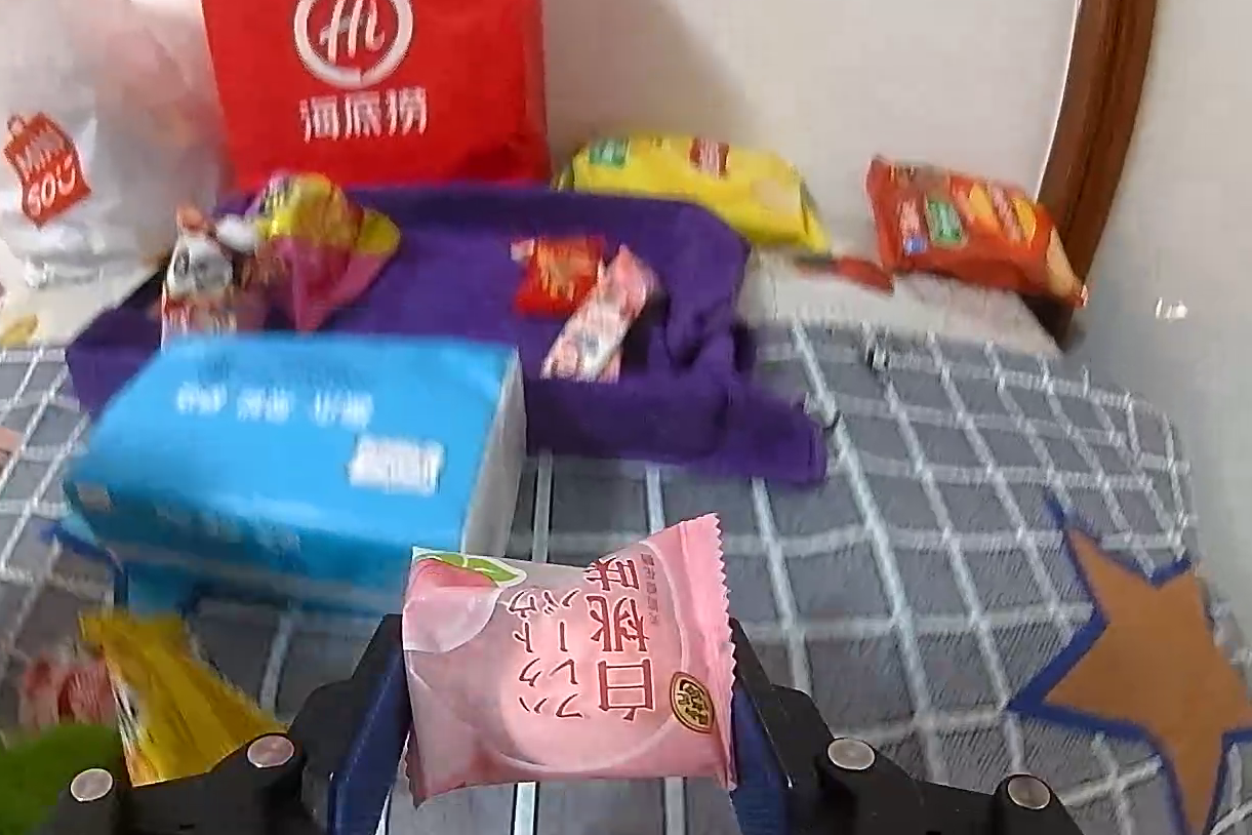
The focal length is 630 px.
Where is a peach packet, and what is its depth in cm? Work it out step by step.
Location: (567, 675)
Endpoints: (405, 664), (732, 650)
Size in pixels = √((732 − 405)² + (664 − 650)²) = 327 px
Physical size ≈ 5.6 cm
Depth = focal length × physical size ÷ size in pixels = 630 × 5.6 ÷ 327 = 10.8 cm
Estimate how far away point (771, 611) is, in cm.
20.3
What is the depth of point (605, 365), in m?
0.266
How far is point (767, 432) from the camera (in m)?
0.240
